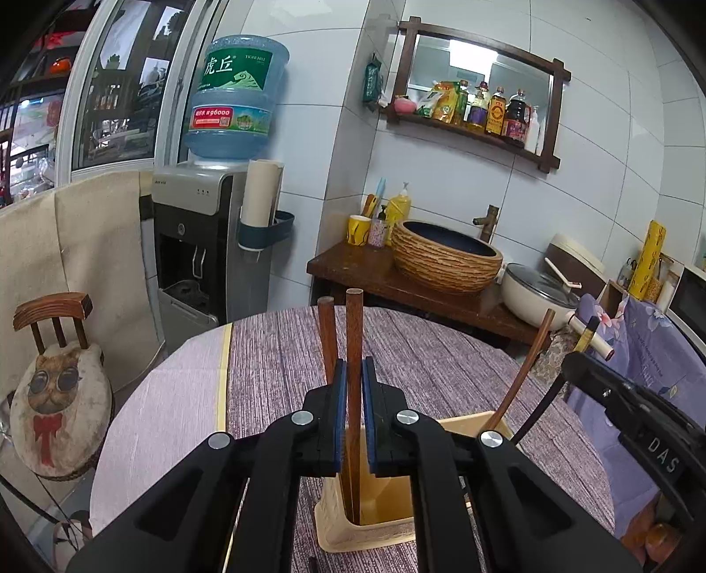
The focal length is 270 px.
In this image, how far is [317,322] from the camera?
520 millimetres

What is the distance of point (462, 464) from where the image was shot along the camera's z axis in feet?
0.208

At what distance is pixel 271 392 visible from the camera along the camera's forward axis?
34.6 cm

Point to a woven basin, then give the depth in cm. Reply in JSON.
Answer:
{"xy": [445, 259], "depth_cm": 70.5}

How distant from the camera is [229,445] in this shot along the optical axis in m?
0.064

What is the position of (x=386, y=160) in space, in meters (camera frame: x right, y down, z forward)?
(0.136, -0.571, 1.034)

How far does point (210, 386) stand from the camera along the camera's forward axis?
323 mm

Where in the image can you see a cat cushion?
(57, 397)

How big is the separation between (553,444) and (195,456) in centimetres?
51.3

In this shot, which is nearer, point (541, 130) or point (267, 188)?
point (267, 188)

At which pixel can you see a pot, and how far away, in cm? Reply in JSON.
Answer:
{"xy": [538, 295], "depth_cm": 63.1}

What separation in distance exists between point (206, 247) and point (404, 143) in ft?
2.811

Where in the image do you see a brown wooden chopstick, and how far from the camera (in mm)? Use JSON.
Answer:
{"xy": [353, 325], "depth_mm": 113}

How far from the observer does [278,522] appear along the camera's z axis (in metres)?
0.040

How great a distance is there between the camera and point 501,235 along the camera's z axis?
39.47 inches

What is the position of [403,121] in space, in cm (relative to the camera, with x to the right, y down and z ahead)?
(20.4, -72.7, 94.6)

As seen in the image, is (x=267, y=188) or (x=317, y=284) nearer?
(x=267, y=188)

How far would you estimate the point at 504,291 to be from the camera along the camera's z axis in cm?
75.1

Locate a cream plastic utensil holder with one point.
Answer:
[388, 502]

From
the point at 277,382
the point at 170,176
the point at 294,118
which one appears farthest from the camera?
the point at 294,118

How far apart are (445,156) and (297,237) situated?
68.1 cm

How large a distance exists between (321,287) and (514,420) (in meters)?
0.703

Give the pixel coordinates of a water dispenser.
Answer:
(207, 237)
